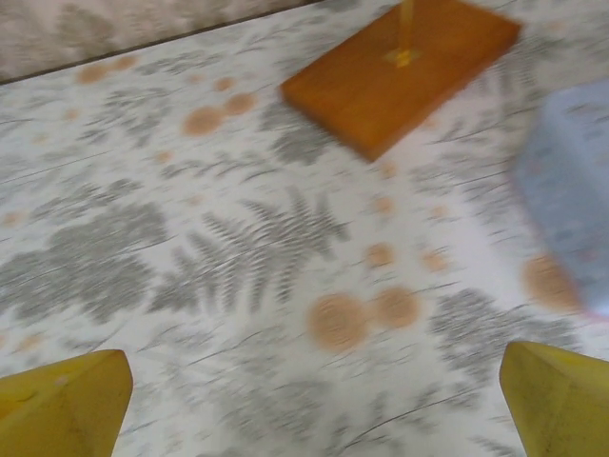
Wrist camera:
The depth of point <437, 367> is 0.226 m.
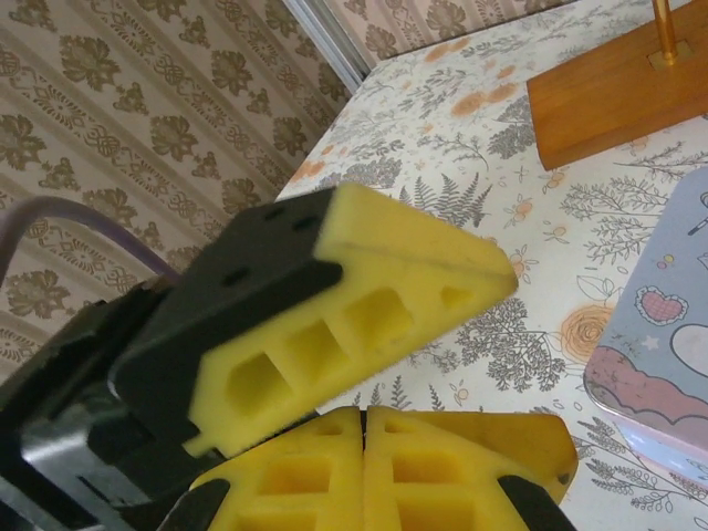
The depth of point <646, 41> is 0.357 m.
